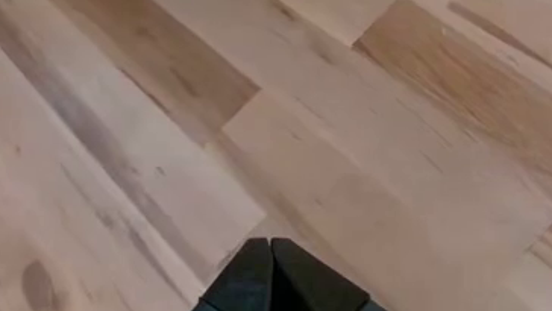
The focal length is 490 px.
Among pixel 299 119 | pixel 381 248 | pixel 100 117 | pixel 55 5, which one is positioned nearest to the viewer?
pixel 381 248

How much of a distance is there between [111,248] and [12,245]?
0.198 ft

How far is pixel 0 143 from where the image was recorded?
0.276m

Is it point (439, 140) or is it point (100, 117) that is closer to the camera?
point (439, 140)

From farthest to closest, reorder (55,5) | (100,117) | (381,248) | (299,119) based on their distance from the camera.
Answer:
(55,5) → (100,117) → (299,119) → (381,248)

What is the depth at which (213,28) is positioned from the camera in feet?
0.899

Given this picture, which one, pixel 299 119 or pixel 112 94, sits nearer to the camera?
pixel 299 119

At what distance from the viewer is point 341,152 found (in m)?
0.233

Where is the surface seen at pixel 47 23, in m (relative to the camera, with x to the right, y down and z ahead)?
(-0.146, -0.084, 0.303)

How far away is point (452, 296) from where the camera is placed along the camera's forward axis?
201 millimetres

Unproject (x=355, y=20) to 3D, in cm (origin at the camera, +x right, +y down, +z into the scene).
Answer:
(4.0, -6.8, 25.7)

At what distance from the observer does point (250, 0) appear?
27.6 centimetres

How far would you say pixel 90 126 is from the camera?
0.878ft

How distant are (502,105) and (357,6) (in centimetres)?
8.6

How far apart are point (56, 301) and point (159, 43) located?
15.0 cm

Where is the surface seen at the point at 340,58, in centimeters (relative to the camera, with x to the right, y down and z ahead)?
(3.1, -4.8, 25.1)

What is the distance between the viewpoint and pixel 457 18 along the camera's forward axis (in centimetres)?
24.6

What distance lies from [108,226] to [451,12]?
0.199m

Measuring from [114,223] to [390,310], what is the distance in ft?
0.450

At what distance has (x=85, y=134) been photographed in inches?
10.46

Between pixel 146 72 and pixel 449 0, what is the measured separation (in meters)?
0.161

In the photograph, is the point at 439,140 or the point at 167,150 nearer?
the point at 439,140

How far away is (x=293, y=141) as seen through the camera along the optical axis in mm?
239
